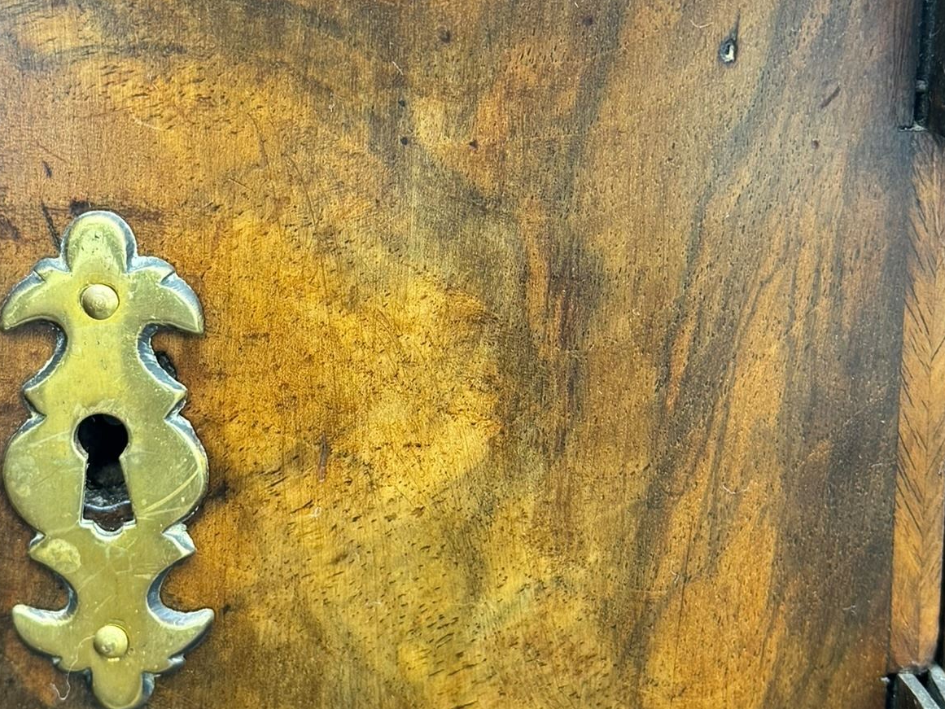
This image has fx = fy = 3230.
the decorative keyhole plate at <146, 461> maximum length - 69 millimeters.
width (the decorative keyhole plate at <146, 461>) - 28 millimeters.
